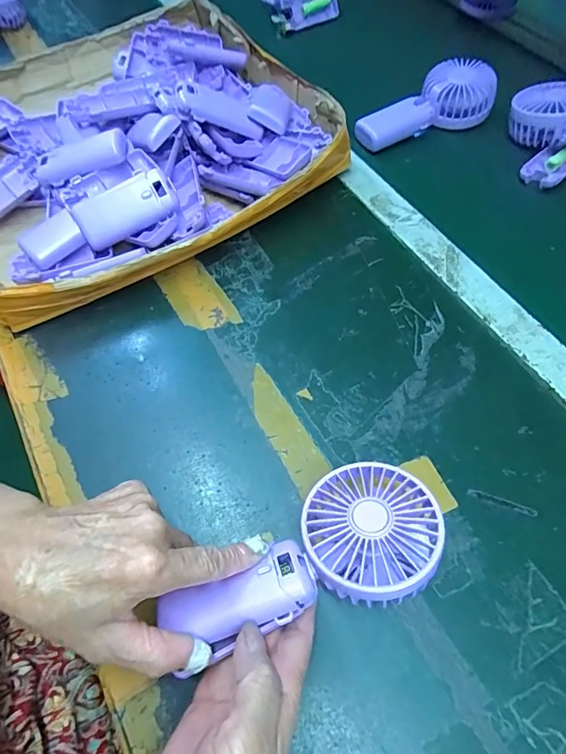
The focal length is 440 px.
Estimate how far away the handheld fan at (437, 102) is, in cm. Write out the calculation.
Endpoints: (356, 121), (497, 85)
Real span ~ 17.6 cm
Apparent span = sqrt((497 - 356)**2 + (121 - 85)**2) = 146 px
Distance = focal length * real span / apparent span = 440 * 17.6 / 146 = 53.0 cm
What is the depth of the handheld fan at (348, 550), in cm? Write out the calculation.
Endpoints: (155, 614), (444, 517)
Real span ~ 18.6 cm
Apparent span = sqrt((444 - 155)**2 + (614 - 517)**2) = 305 px
Distance = focal length * real span / apparent span = 440 * 18.6 / 305 = 26.8 cm
